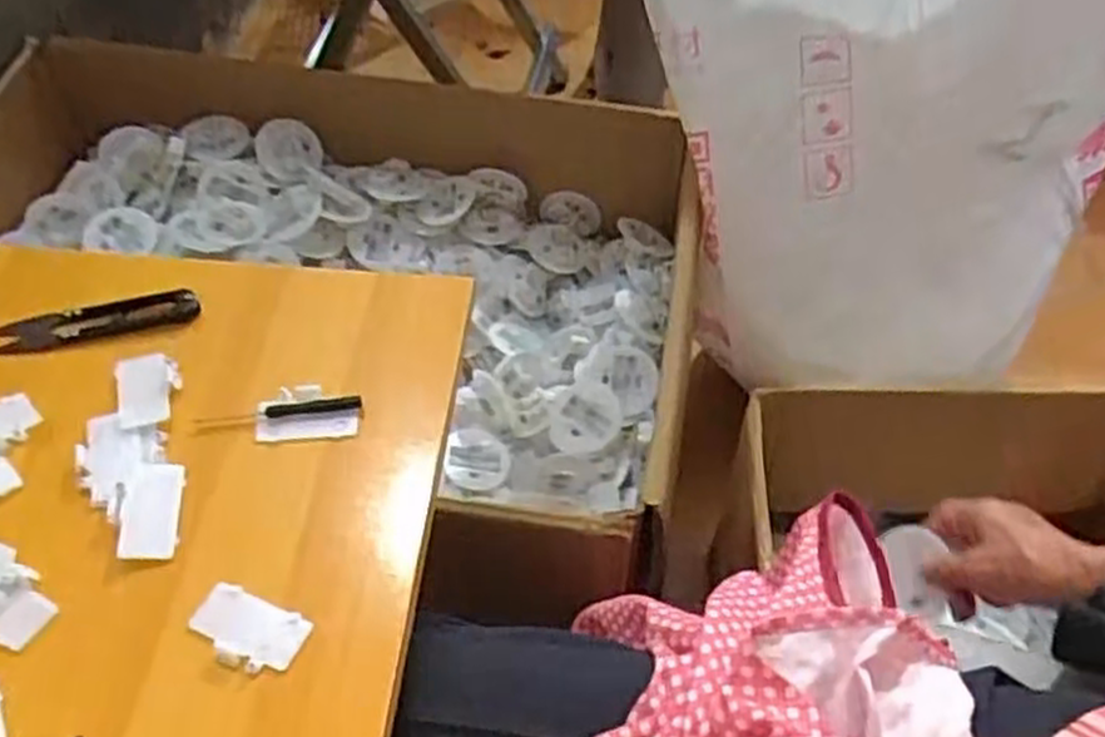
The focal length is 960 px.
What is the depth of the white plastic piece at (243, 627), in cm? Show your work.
Edges: (196, 608), (298, 654)
Physical size ≈ 4.7 cm
Size in the image = √((298 − 196)² + (654 − 608)²) = 112 px
Depth = focal length × physical size ÷ size in the image = 960 × 4.7 ÷ 112 = 40.3 cm
